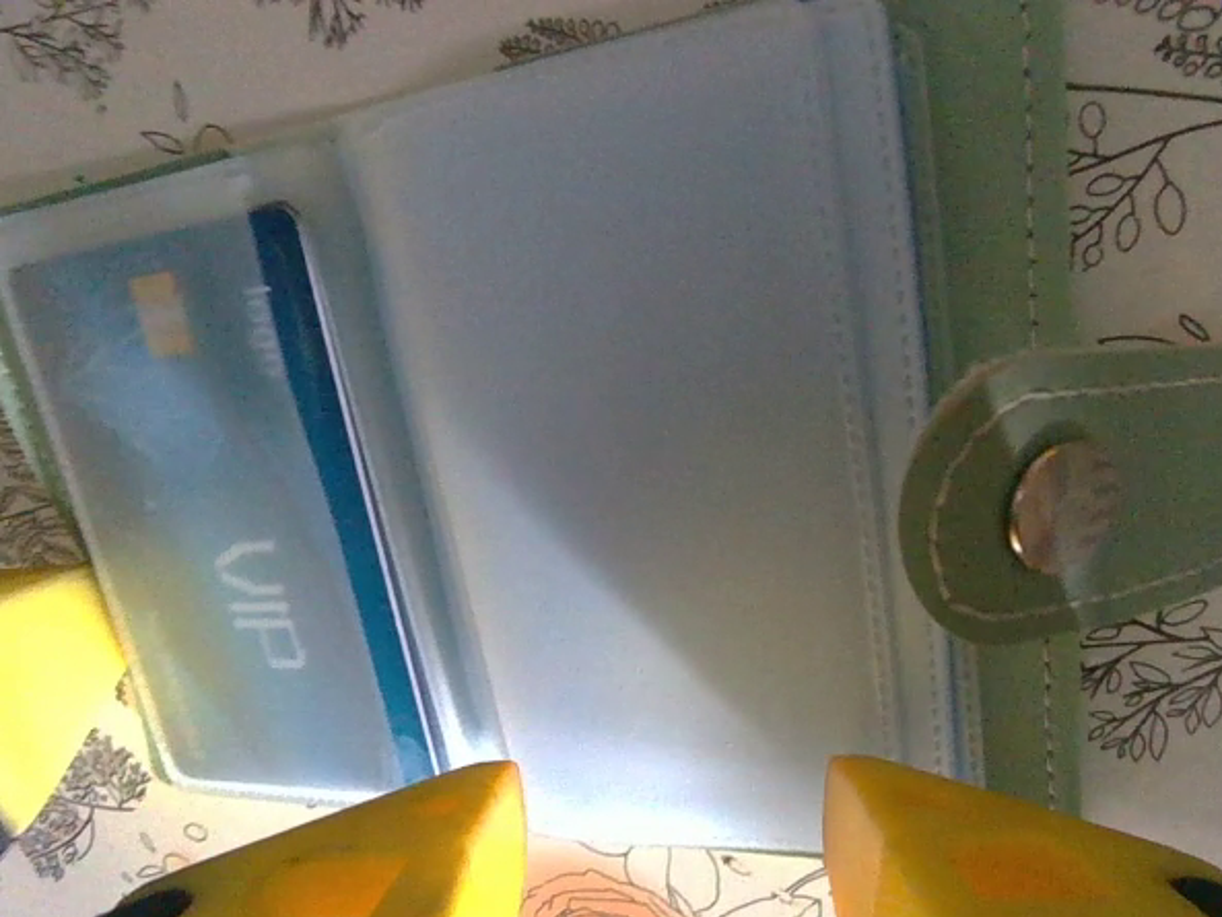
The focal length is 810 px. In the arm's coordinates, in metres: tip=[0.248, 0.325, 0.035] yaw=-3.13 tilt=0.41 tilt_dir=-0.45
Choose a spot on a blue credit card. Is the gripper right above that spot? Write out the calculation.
Blue credit card: at (207, 536)
Spot straight below the gripper: (717, 729)
Offset right in the image ≈ -0.076 m
Offset up in the image ≈ 0.023 m
Image right, in the arm's axes = (cos(yaw), sin(yaw)) = (cos(-3.13), sin(-3.13)) = (-1.000, -0.012)
Image up, in the arm's axes = (-sin(yaw), cos(yaw)) = (0.012, -1.000)
Move = offset right · image right + offset up · image up = -0.076 · (-1.000, -0.012) + 0.023 · (0.012, -1.000) = (0.076, -0.022) m
New position = tip + move = (0.248, 0.325) + (0.076, -0.022) = (0.324, 0.303) m
Length of the move = √(0.076² + (-0.022)²) = 0.079 m
Lined up (within 0.02 m)? 0.079 ≥ 0.02, so no
